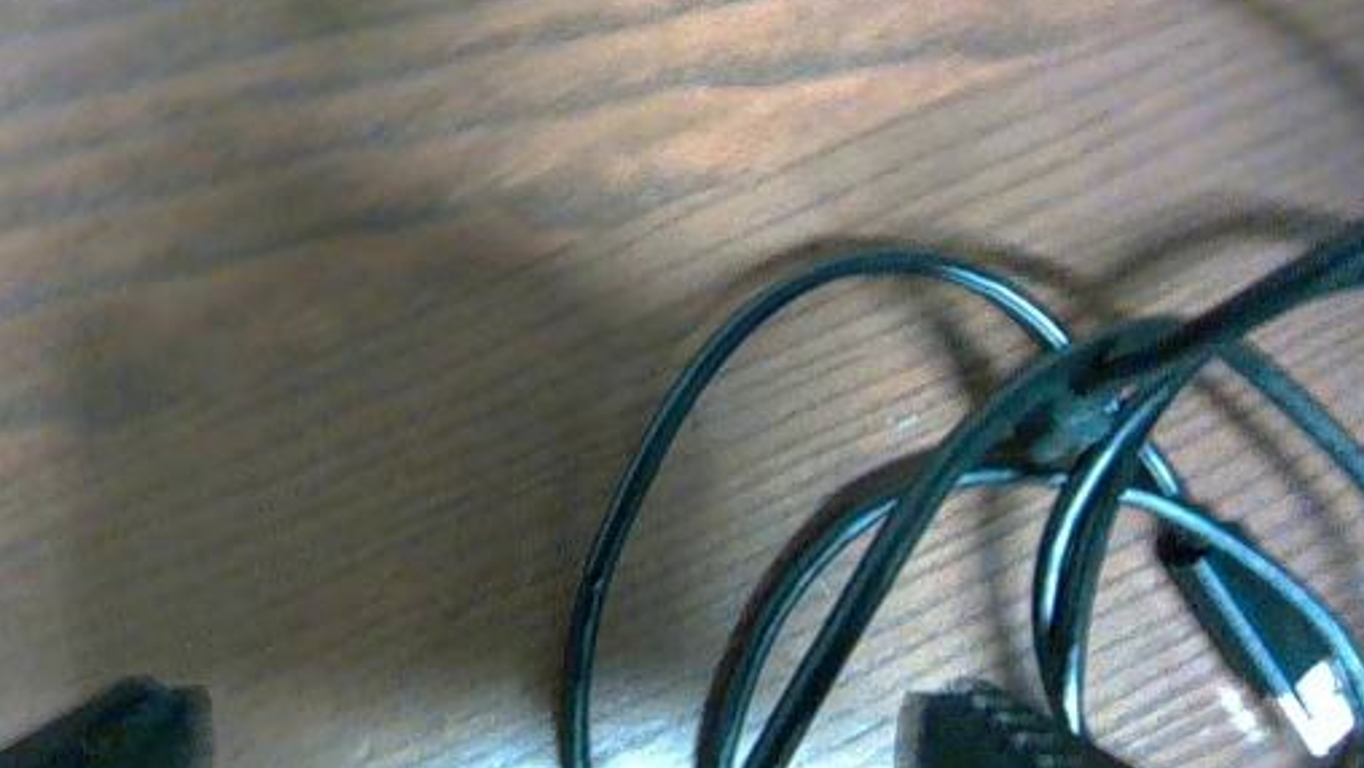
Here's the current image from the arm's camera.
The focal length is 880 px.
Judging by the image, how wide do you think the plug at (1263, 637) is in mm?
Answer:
14 mm
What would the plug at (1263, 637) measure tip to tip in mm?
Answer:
49 mm
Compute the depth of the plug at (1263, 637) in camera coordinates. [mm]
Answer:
151 mm
